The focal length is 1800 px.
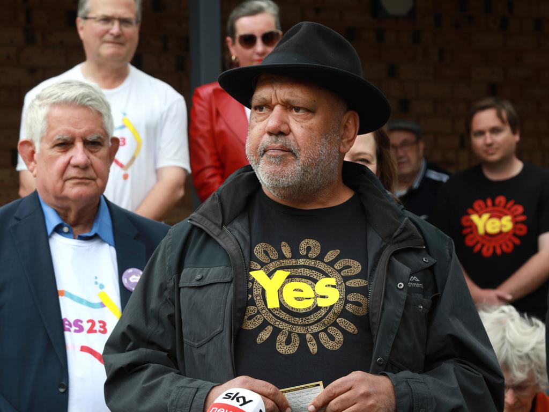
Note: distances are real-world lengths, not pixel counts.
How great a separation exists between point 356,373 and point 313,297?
1.16ft

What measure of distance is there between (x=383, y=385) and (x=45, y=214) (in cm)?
227

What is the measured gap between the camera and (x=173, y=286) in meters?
5.09

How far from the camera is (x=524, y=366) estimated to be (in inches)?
277

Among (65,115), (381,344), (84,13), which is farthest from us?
(84,13)

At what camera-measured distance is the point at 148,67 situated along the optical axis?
14992mm

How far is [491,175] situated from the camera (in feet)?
34.3

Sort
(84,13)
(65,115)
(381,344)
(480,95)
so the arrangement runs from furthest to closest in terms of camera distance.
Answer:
(480,95) > (84,13) > (65,115) > (381,344)

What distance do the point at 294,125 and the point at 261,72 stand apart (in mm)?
221

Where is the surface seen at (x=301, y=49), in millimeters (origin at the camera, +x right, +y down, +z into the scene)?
(79, -463, 5340)

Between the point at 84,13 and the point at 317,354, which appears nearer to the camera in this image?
the point at 317,354

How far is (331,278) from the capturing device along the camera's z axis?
5.07 m

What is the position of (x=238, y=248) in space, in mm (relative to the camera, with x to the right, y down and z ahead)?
(-100, 120, 5078)

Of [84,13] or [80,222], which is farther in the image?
[84,13]

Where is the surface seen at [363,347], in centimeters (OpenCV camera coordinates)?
(25, 39, 500)

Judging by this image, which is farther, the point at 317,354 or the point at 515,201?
the point at 515,201

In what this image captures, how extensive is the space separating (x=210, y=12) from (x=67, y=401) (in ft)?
15.3

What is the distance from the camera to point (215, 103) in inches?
357

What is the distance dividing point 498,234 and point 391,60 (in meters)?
6.46

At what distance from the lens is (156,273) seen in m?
5.18

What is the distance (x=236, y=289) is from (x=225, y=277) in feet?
0.18

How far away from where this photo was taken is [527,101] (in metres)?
17.2

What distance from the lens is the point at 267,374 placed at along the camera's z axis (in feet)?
16.1
